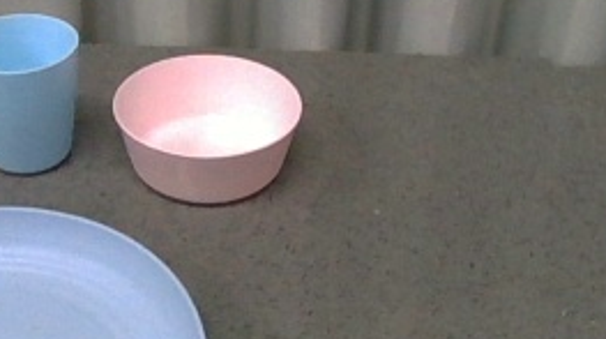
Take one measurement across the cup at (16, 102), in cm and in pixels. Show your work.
True span ≈ 10.4 cm
Endpoints: (16, 14), (16, 171)
Apparent span = 171 − 14 = 157 px
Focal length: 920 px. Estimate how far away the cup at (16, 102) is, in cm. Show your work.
Depth = focal length × true span ÷ apparent span = 920 × 10.4 ÷ 157 = 60.9 cm
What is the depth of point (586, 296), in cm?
49.2
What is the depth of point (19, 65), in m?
0.613
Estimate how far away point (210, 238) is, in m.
0.535
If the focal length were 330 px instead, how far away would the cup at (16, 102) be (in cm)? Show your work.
Depth = focal length × true span ÷ apparent span = 330 × 10.4 ÷ 157 = 21.9 cm
